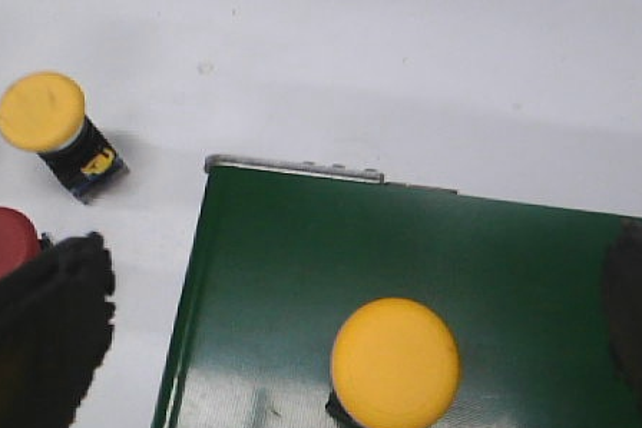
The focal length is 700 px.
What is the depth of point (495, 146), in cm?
38.4
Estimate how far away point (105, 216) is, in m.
0.363
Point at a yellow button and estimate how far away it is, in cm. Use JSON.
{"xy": [396, 370], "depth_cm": 22.1}
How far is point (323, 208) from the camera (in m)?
0.299
